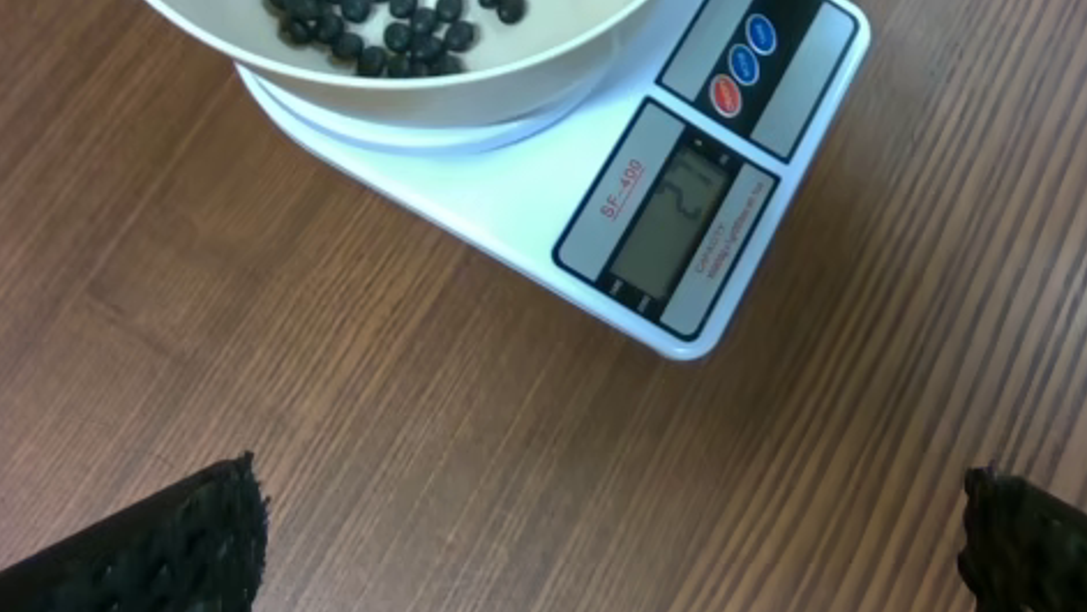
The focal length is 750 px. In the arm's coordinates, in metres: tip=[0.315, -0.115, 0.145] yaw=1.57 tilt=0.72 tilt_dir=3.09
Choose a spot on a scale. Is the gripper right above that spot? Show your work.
Scale: pixel (619, 192)
Where the gripper would land: (603, 467)
Gap right in the image ~ 0.003 m
Gap up in the image ~ 0.089 m
Image right, in the arm's axes = (cos(yaw), sin(yaw)) = (cos(1.57), sin(1.57)) = (0.001, 1.000)
Image up, in the arm's axes = (-sin(yaw), cos(yaw)) = (-1.000, 0.001)
Move = gap right * image right + gap up * image up = 0.003 * (0.001, 1.000) + 0.089 * (-1.000, 0.001) = (-0.089, 0.003) m
Goal = tip + move = (0.315, -0.115) + (-0.089, 0.003) = (0.226, -0.112) m
Length of the move = sqrt((-0.089)**2 + 0.003**2) = 0.089 m
Lined up (within 0.02 m)? 0.089 >= 0.02, so no
